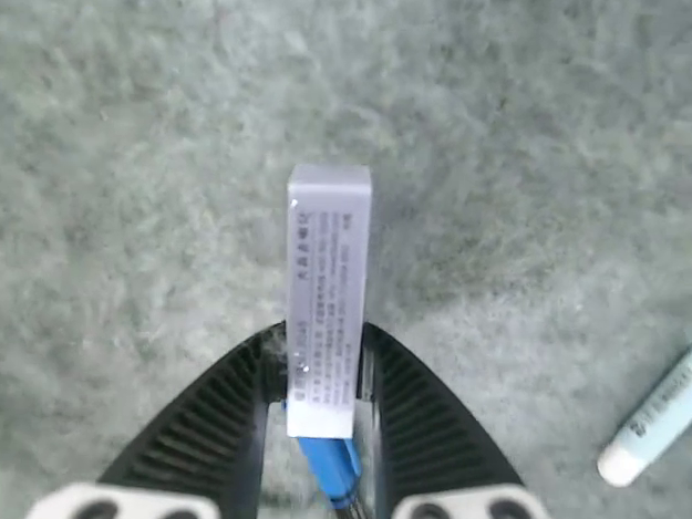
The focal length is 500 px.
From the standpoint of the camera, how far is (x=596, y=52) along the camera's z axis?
0.384ft

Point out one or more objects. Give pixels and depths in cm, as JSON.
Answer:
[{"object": "small lilac box", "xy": [330, 273], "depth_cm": 10.6}]

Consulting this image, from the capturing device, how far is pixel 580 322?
0.486 ft

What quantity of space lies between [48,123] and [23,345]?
74mm

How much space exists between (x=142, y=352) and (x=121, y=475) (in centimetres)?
8.5

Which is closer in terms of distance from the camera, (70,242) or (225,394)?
(225,394)

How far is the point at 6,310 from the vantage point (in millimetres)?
155

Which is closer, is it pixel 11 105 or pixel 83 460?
pixel 11 105

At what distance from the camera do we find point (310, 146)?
12.9 cm

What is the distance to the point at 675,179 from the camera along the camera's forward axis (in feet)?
0.42

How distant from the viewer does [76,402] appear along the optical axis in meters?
0.17

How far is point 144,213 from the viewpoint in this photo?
0.14 m

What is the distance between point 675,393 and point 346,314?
0.363 feet

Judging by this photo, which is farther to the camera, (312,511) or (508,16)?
(312,511)

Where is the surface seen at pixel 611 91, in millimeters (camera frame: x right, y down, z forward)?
(64, -41, 120)

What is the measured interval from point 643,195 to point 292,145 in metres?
0.09

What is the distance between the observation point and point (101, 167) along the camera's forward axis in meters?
0.13

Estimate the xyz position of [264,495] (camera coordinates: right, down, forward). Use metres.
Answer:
(-0.030, 0.087, 0.185)
